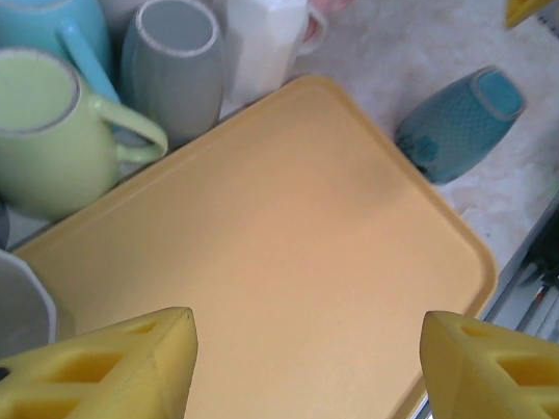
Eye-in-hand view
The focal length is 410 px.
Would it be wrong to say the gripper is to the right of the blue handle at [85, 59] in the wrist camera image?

No.

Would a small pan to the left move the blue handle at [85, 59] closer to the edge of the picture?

No.

